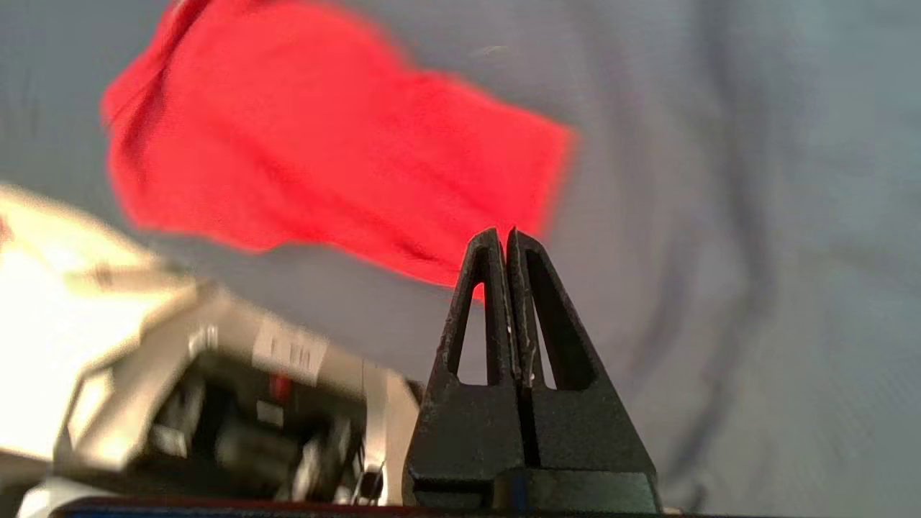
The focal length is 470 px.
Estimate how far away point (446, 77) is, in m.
0.36
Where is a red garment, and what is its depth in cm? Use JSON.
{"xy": [292, 141], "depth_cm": 33.0}
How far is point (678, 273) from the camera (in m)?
0.35
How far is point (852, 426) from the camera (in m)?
0.35
